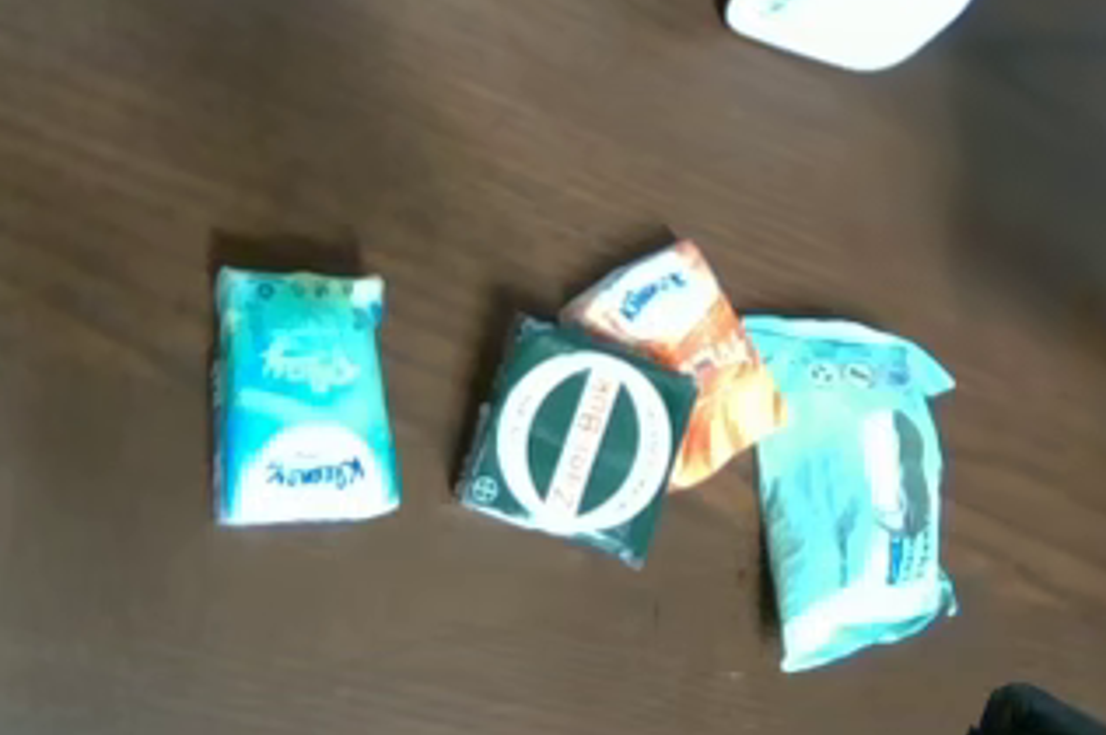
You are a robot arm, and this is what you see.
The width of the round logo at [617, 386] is 5.5 cm.
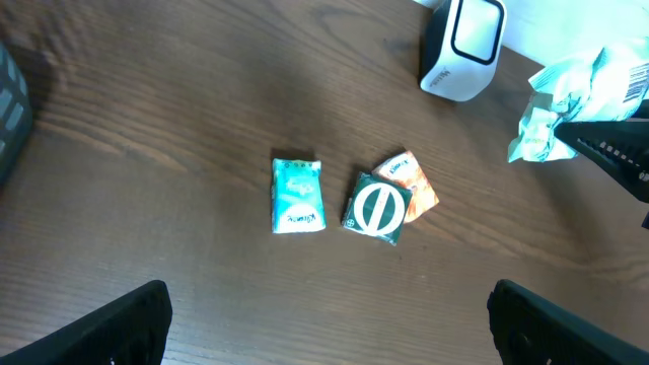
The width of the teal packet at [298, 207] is 4.9 cm.
